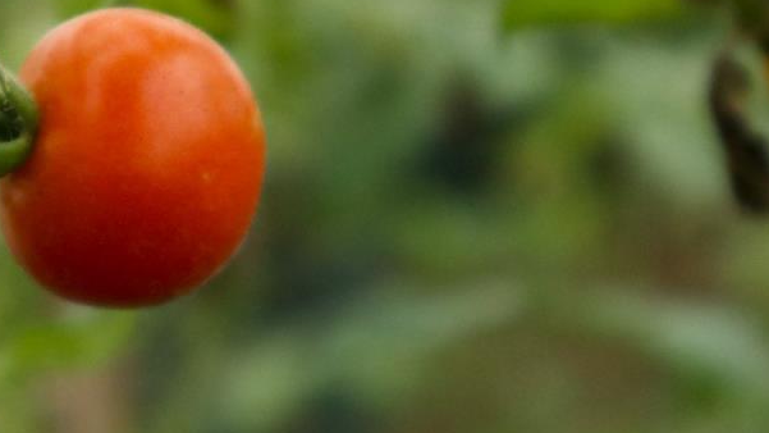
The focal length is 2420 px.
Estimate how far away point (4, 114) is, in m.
0.216
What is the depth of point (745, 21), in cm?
26.7
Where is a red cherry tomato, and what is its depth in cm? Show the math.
Position in the image: (133, 159)
Endpoints: (106, 304), (159, 14)
Span in the image = sqrt((159 - 106)**2 + (304 - 14)**2) = 295 px
Real span ~ 2.6 cm
Distance = focal length * real span / span in the image = 2420 * 2.6 / 295 = 21.3 cm
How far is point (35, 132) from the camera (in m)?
0.218
